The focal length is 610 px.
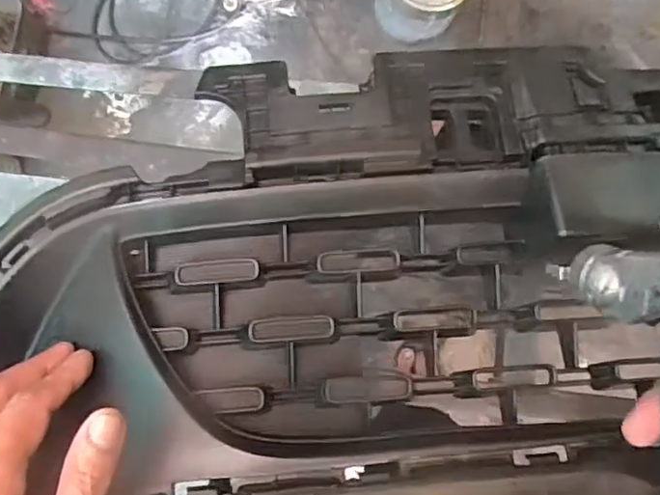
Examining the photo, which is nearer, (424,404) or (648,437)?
(648,437)

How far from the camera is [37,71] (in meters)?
0.520

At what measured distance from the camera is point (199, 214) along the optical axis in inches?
13.47

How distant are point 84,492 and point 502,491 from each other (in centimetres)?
19.3

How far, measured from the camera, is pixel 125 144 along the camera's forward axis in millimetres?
880

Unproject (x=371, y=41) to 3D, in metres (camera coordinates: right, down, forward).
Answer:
(0.085, -0.428, 1.269)

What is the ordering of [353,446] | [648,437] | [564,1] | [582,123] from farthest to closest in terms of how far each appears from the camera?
[564,1], [582,123], [353,446], [648,437]

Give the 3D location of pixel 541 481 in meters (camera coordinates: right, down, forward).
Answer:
(0.102, 0.113, 0.302)

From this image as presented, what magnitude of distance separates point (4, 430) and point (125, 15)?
3.872ft

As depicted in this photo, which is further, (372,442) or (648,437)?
(372,442)

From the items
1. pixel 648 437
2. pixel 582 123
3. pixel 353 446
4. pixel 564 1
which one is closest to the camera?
pixel 648 437

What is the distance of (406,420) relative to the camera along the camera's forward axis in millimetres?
340

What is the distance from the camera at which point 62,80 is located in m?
0.513

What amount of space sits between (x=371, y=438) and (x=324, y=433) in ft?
0.087

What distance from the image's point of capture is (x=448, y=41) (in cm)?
121.2

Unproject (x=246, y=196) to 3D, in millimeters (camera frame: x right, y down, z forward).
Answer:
(-48, -29, 342)

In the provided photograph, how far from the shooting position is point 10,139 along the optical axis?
0.900 meters

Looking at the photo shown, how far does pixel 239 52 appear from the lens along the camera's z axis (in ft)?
4.165

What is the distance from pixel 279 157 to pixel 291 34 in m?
1.000

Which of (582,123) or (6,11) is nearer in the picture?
(582,123)

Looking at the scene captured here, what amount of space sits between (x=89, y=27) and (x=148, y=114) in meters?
0.216

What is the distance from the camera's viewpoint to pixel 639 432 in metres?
0.280

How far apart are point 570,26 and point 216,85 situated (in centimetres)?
110.1
